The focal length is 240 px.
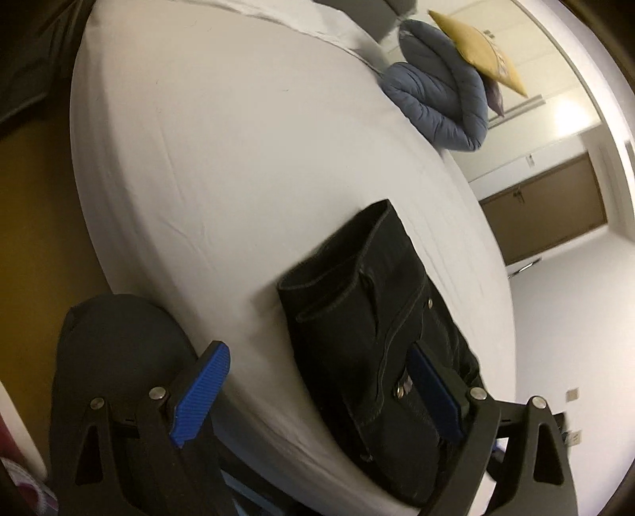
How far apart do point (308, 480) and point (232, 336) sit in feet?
0.435

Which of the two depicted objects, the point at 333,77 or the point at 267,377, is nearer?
the point at 267,377

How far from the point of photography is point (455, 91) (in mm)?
711

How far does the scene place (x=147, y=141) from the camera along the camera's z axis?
0.138 m

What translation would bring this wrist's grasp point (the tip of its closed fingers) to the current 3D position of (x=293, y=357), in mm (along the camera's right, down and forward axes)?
(-18, 26, 38)

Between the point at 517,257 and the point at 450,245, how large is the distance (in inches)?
122.68

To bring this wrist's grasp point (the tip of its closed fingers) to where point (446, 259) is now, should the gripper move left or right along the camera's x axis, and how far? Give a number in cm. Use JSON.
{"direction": "right", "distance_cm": 24.9}

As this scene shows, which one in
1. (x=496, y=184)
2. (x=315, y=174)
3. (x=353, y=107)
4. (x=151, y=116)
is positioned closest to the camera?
(x=151, y=116)

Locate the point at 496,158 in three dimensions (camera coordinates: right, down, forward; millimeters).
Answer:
(1856, -1197, 1856)

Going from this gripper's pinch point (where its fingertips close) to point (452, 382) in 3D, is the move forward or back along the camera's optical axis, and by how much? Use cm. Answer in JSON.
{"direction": "back", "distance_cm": 5.2}

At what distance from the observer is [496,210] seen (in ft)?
7.597

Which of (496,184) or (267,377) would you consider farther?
(496,184)

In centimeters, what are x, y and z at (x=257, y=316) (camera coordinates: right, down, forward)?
(-4.2, 3.0, 16.3)

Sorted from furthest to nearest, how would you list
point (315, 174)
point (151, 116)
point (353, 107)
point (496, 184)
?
point (496, 184)
point (353, 107)
point (315, 174)
point (151, 116)

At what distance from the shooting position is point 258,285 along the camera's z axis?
17.2cm

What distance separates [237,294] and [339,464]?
0.156 m

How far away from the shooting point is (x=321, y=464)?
0.144 meters

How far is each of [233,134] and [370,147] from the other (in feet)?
0.905

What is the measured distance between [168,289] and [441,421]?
17.0cm

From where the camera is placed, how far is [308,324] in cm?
15.5

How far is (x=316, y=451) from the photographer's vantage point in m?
0.147

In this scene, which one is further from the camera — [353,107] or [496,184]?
[496,184]

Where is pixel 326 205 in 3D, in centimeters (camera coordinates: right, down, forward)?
(0.8, -7.0, 25.0)

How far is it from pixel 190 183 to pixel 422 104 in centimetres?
101.6

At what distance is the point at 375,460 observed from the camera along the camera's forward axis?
14.8 centimetres

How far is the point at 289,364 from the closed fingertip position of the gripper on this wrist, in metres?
0.050

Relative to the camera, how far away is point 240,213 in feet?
0.590
